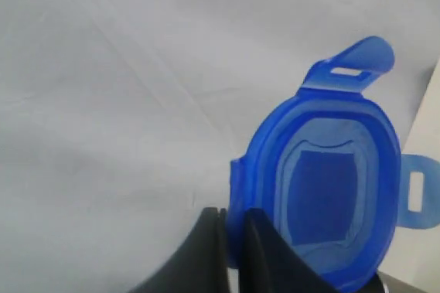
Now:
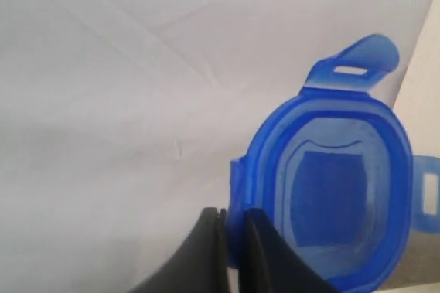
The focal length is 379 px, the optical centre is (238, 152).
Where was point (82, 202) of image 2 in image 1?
[85, 234]
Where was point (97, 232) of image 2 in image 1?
[90, 269]
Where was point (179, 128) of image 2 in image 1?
[196, 180]
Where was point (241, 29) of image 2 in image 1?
[266, 108]
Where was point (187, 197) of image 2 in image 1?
hidden
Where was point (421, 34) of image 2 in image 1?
[406, 145]
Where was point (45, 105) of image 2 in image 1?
[83, 132]
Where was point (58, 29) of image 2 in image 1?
[118, 71]
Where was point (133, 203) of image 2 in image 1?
[134, 245]
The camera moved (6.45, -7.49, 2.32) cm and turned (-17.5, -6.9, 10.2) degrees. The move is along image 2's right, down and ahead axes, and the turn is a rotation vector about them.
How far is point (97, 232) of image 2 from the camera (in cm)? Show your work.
Same point in image 1: (90, 269)
Lens distortion: small
Without the rotation = (90, 269) rotated by (17.5, 6.9, -10.2) degrees = (158, 166)
Shift in y = 166 - 232 = -66 px
Pixels from centre = 166 - 152 = 14 px
Depth = (focal length · move down - pixels from centre · move ahead) / shift = (379 · (-7.49) - 14 · 2.32) / (-66) = (-2838.71 - 32.48) / (-66) = -2871.19 / (-66) = 43.5 cm
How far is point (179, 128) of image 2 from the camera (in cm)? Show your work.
Same point in image 1: (196, 180)
Lens distortion: small
Without the rotation = (196, 180) rotated by (17.5, 6.9, -10.2) degrees = (237, 66)
Shift in y = 66 - 128 = -62 px
Pixels from centre = 66 - 152 = -86 px
Depth = (focal length · move down - pixels from centre · move ahead) / shift = (379 · (-7.49) - (-86) · 2.32) / (-62) = (-2838.71 - (-199.52)) / (-62) = -2639.19 / (-62) = 42.6 cm
